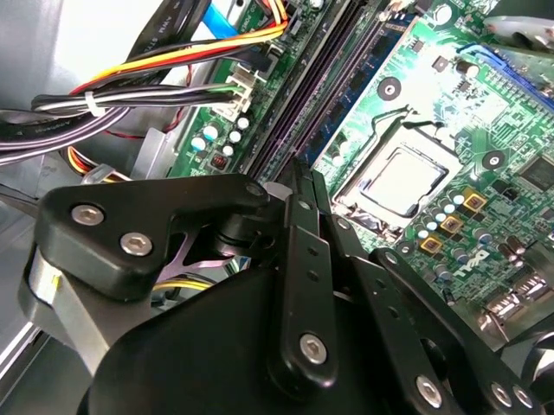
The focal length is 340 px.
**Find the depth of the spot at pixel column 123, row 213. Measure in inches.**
3.1

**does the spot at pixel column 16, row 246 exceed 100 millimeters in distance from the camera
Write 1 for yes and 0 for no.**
1

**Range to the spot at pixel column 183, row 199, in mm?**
94

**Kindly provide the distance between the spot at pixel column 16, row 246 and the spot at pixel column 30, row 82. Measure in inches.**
4.3

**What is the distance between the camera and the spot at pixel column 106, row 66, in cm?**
19.1

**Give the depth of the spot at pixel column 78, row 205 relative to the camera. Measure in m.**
0.075

